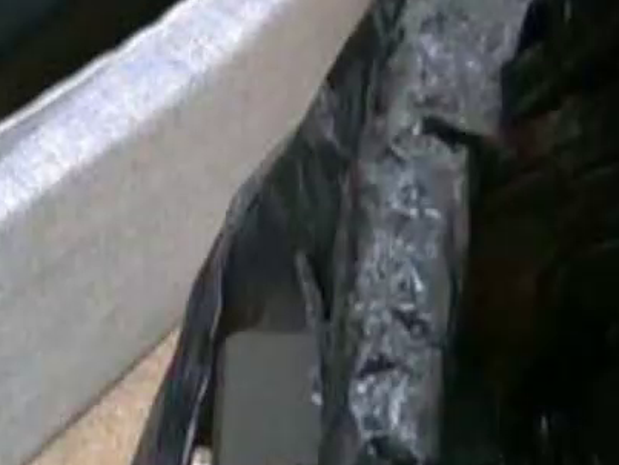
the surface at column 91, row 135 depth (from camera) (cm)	43
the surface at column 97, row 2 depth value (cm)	49
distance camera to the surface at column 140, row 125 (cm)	45
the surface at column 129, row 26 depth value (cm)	51
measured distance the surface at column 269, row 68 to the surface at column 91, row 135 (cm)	17
